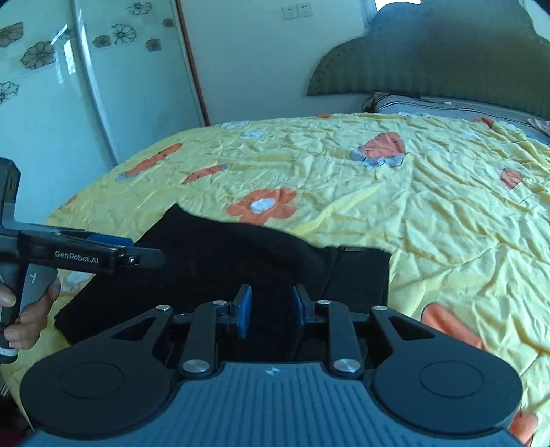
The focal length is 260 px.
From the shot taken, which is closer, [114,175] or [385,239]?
[385,239]

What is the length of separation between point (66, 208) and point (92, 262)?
53.4 cm

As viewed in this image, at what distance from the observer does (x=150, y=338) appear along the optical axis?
6.5cm

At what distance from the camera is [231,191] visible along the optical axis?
401 mm

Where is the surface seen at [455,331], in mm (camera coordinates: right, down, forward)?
(140, 77, 148)

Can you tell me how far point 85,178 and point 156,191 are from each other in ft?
2.58

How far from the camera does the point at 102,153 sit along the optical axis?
3.253 ft

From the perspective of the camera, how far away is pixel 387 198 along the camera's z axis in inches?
12.13

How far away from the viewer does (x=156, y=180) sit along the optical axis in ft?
1.69

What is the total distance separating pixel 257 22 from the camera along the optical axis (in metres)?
1.17

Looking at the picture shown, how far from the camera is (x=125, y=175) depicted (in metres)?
0.60

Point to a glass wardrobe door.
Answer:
[83, 87]

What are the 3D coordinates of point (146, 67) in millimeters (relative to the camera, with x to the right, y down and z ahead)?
(-703, -913, 1103)

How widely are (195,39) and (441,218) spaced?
1.80m

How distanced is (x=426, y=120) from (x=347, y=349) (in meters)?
0.74

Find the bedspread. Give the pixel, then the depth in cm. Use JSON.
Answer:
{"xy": [430, 213], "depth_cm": 26.6}

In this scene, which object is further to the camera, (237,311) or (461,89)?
(461,89)

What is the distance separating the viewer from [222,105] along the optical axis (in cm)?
158.7
